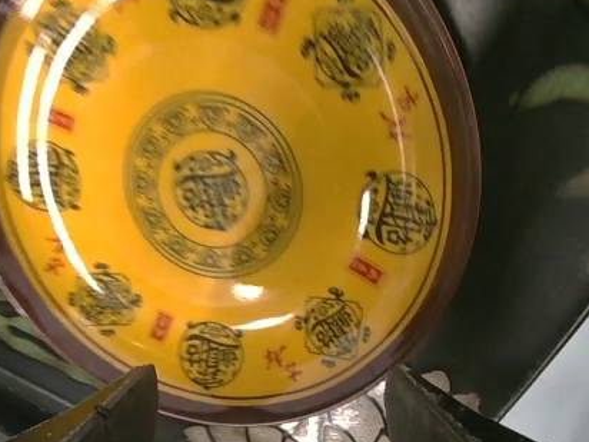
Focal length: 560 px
To line up with the plate at pixel (216, 162), the gripper must shift left.
Projected onto the approach axis, the distance from the fingertips to the plate at pixel (216, 162) comes to 5 centimeters.
